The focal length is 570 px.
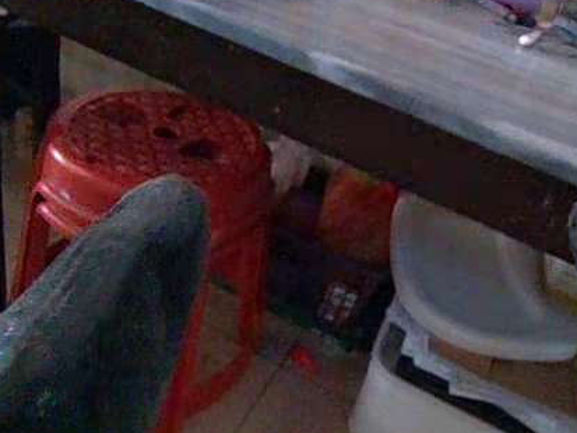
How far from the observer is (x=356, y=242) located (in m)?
1.012

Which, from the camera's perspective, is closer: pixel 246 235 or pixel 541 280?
pixel 246 235

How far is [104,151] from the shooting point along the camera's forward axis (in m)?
0.693

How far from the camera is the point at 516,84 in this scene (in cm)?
47.0

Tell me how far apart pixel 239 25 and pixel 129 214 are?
0.372m

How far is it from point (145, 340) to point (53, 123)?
711 mm

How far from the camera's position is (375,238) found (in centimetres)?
100.3

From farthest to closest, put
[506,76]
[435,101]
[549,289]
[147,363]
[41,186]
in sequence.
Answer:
[549,289]
[41,186]
[506,76]
[435,101]
[147,363]

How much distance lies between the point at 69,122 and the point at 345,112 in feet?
1.413

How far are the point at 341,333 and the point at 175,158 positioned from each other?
21.20 inches

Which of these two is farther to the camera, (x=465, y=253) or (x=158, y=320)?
(x=465, y=253)

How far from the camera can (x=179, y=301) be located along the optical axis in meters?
0.087

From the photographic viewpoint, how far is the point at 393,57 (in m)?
0.443

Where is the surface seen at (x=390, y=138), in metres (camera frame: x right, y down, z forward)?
(0.080, -0.061, 0.433)

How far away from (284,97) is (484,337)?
52.1cm

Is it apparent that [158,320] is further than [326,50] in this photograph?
No

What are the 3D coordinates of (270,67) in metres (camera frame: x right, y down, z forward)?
(-0.014, -0.120, 0.450)

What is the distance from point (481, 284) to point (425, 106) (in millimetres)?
572

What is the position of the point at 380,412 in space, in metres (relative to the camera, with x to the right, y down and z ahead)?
(0.141, 0.295, 0.862)

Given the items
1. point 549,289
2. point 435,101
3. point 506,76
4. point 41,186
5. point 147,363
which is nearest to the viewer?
point 147,363

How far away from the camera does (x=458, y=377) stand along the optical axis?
0.776 m

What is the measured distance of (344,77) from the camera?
40.3 cm

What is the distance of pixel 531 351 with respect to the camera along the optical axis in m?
0.802
